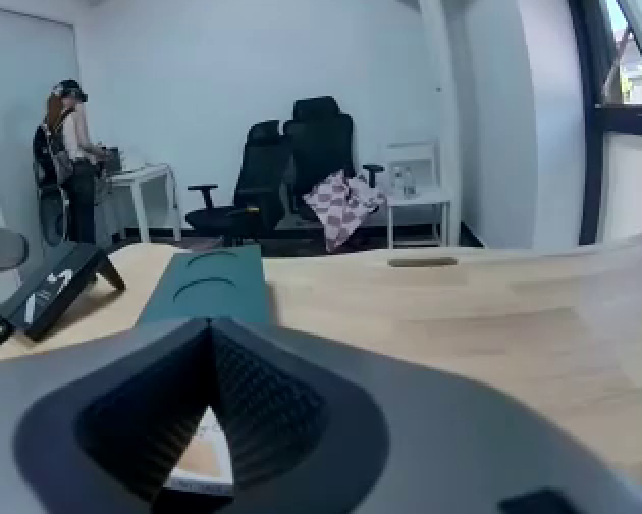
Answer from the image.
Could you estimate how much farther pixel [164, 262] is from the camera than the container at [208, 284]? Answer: About 0.23 meters
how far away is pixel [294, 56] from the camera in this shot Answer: About 2.07 meters
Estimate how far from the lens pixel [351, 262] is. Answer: About 0.61 meters
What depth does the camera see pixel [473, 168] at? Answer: About 2.10 meters
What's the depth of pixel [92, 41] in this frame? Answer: About 2.02 meters
